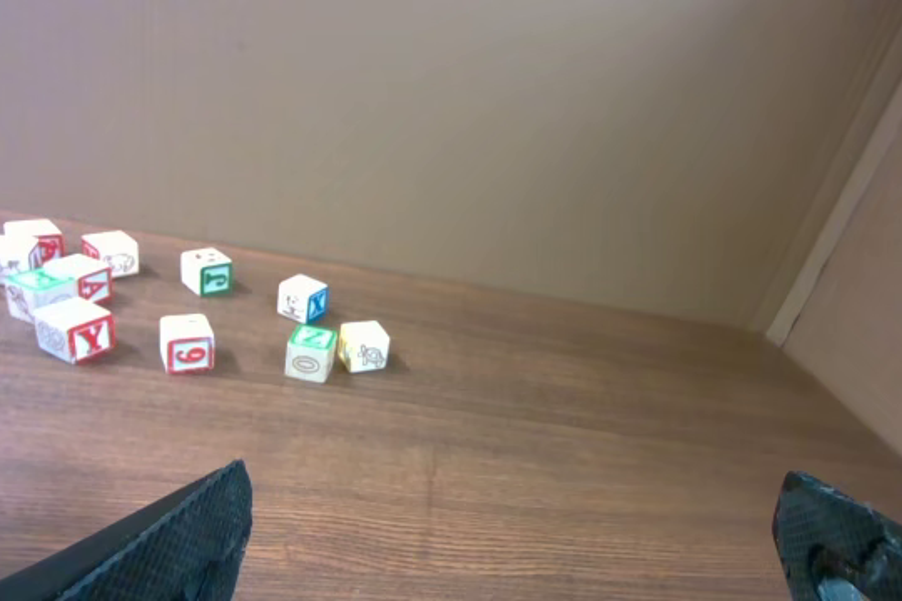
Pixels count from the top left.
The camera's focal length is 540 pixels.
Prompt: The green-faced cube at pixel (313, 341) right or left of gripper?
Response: left

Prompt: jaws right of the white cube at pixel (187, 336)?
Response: yes

